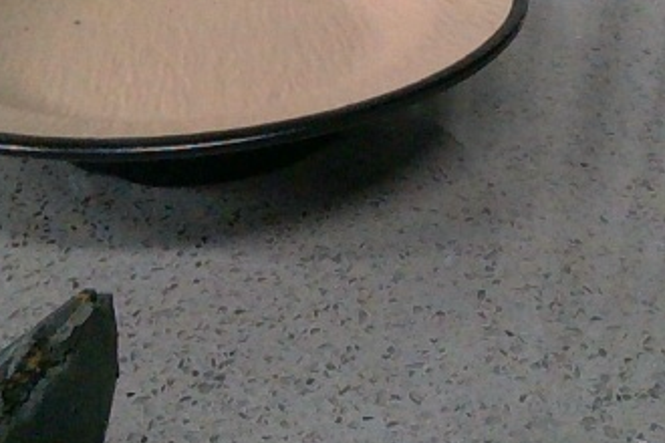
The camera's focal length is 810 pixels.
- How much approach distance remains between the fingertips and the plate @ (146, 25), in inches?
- 8.4 inches from the fingertips.
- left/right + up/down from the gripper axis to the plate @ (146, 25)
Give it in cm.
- Move 9.1 centimetres left and 4.8 centimetres down.
